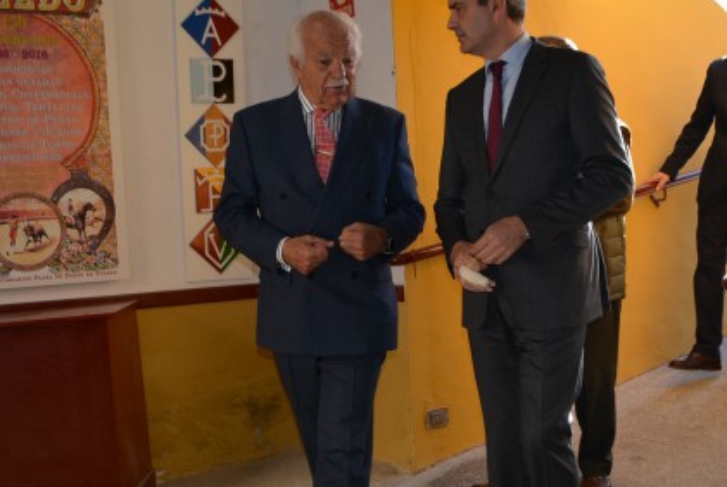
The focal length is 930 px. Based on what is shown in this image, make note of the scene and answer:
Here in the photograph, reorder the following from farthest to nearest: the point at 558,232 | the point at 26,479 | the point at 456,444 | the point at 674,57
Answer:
1. the point at 674,57
2. the point at 456,444
3. the point at 26,479
4. the point at 558,232

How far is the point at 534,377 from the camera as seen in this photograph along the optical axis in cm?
268

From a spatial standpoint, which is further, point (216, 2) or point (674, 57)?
point (674, 57)

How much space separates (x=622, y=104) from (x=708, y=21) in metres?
1.26

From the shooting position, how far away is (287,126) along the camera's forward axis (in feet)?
9.84

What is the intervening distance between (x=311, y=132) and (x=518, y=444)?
1179mm

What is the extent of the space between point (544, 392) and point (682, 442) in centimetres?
197

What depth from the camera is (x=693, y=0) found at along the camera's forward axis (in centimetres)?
597

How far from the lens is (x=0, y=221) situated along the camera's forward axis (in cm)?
420

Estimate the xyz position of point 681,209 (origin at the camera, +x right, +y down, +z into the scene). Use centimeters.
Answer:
(193, -20, 574)

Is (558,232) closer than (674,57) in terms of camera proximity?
Yes

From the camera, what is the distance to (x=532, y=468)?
267 cm

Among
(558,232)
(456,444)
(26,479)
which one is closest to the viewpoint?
(558,232)

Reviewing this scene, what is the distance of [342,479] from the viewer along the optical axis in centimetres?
278

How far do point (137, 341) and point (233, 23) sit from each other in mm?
1706

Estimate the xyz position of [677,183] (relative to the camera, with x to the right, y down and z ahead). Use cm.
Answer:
(189, -36, 568)

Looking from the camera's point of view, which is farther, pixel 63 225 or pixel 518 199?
pixel 63 225

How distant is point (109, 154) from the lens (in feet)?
14.5

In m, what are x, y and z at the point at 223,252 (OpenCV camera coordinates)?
(-0.72, 0.05, 4.77)

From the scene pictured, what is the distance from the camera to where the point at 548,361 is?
8.72 feet

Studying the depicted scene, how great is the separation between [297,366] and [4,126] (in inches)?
84.4

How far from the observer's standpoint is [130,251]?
4.54 meters

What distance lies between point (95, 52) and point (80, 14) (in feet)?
0.61
